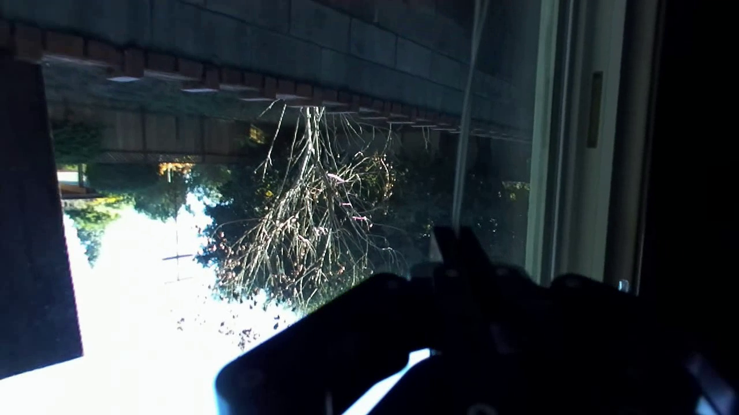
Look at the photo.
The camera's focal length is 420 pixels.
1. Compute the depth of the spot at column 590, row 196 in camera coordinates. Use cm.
60.5 centimeters
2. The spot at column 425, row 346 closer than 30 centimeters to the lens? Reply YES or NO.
YES
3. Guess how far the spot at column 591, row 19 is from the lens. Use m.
0.582 meters
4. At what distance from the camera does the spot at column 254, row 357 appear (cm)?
9.2 centimeters
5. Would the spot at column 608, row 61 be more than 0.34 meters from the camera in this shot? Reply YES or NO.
YES
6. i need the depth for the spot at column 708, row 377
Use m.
0.093 meters
